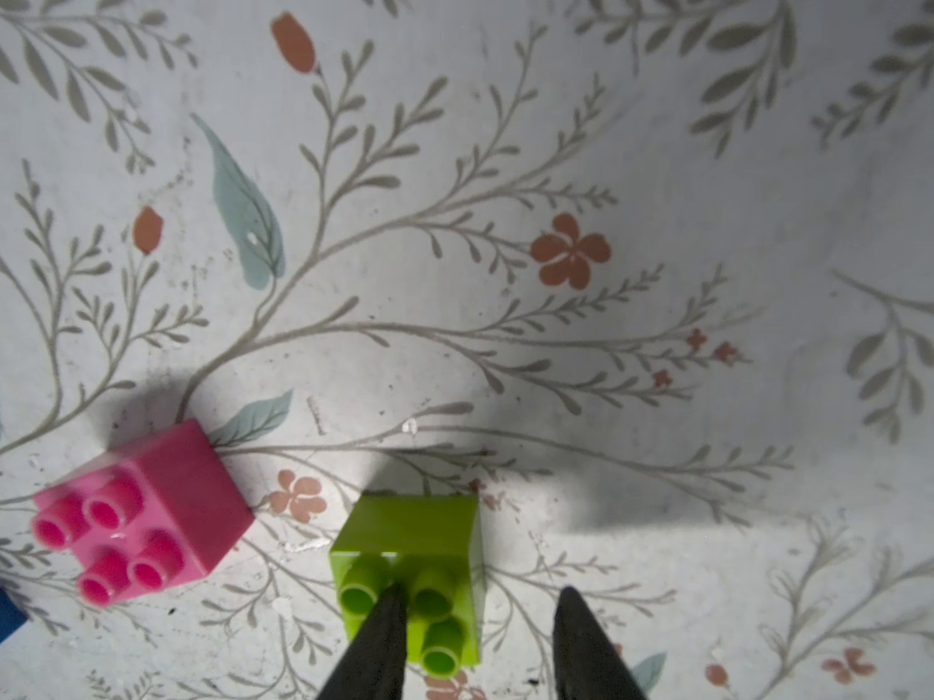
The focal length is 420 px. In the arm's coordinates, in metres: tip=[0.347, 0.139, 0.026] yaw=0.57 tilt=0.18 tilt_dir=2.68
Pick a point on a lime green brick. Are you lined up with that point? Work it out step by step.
Lime green brick: at (408, 538)
Spot straight below the gripper: (491, 578)
Offset right in the image ≈ -0.019 m
Offset up in the image ≈ 0.013 m
Image right, in the arm's axes = (cos(yaw), sin(yaw)) = (cos(0.57), sin(0.57)) = (0.842, 0.540)
Image up, in the arm's axes = (-sin(yaw), cos(yaw)) = (-0.540, 0.842)
Move = offset right × image right + offset up × image up = -0.019 × (0.842, 0.540) + 0.013 × (-0.540, 0.842) = (-0.023, 0.001) m
New position = tip + move = (0.347, 0.139) + (-0.023, 0.001) = (0.324, 0.140) m
Length of the move = √((-0.023)² + 0.001²) = 0.023 m
Lined up (within 0.02 m)? 0.023 ≥ 0.02, so no
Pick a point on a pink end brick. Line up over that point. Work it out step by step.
Pink end brick: at (148, 514)
Spot straight below the gripper: (491, 578)
Offset right in the image ≈ -0.077 m
Offset up in the image ≈ 0.019 m
Image right, in the arm's axes = (cos(yaw), sin(yaw)) = (cos(0.57), sin(0.57)) = (0.842, 0.540)
Image up, in the arm's axes = (-sin(yaw), cos(yaw)) = (-0.540, 0.842)
Move = offset right × image right + offset up × image up = -0.077 × (0.842, 0.540) + 0.019 × (-0.540, 0.842) = (-0.075, -0.026) m
New position = tip + move = (0.347, 0.139) + (-0.075, -0.026) = (0.272, 0.113) m
Length of the move = √((-0.075)² + (-0.026)²) = 0.079 m
Already lined up (within 0.02 m)? 0.079 ≥ 0.02, so no
